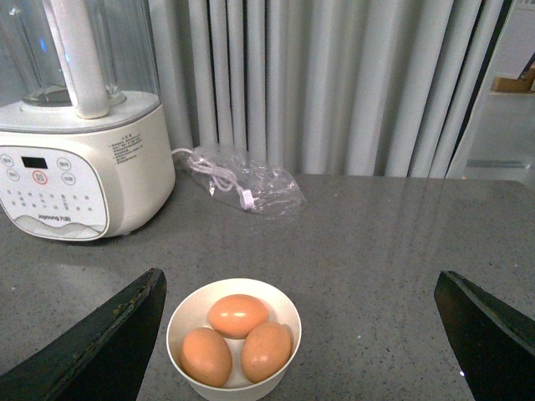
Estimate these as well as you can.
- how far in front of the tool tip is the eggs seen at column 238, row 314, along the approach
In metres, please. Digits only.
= 0.146
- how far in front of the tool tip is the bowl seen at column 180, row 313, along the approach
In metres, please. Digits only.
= 0.142
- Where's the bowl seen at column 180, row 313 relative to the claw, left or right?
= left
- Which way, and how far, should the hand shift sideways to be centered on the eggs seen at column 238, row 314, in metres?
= left by 0.036
